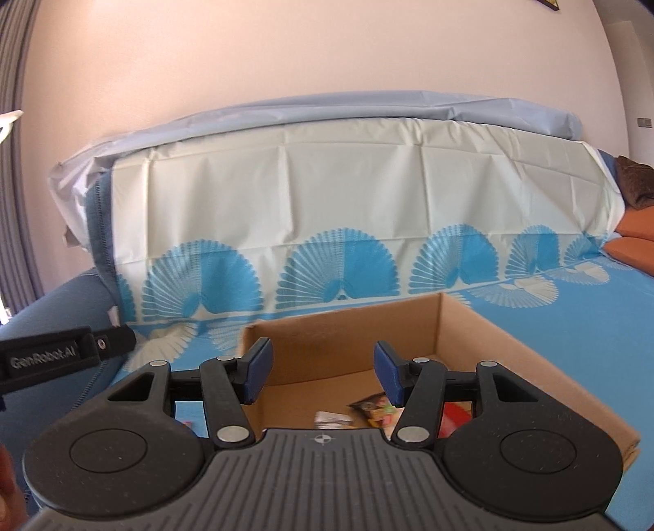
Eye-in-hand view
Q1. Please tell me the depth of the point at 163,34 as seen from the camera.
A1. 58.5 centimetres

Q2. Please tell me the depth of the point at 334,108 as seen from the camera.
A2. 62.5 centimetres

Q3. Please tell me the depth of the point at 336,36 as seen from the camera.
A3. 67.8 centimetres

